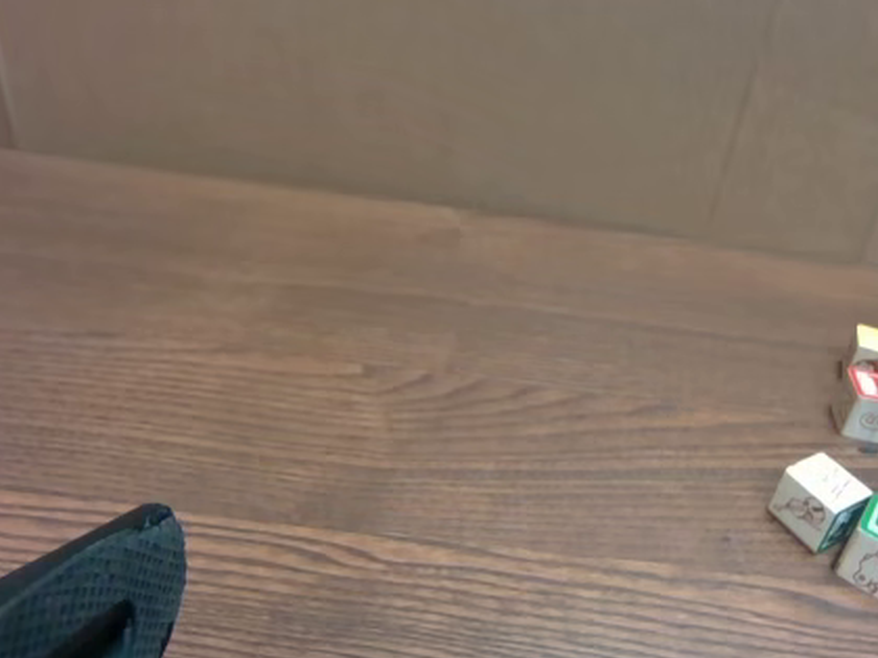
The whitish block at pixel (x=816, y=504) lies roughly 26.0 centimetres from the fingertips.
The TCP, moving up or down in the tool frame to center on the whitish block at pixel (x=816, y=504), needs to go 14.7 centimetres down.
